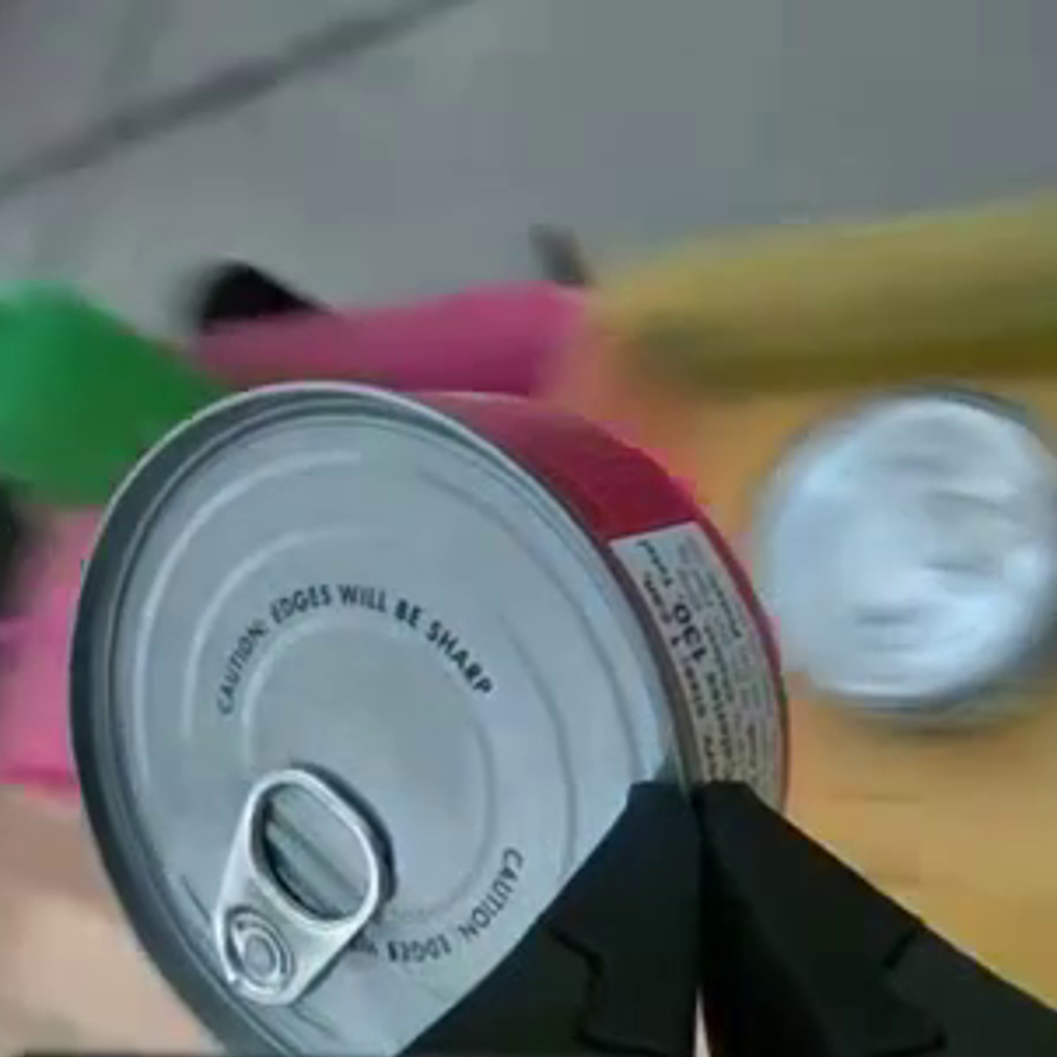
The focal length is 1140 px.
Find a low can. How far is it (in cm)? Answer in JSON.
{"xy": [922, 537], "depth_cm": 28.1}
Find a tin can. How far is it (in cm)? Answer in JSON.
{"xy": [418, 635], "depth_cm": 12.2}
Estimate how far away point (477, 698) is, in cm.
11.9
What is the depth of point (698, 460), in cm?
35.6
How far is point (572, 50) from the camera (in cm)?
203.9
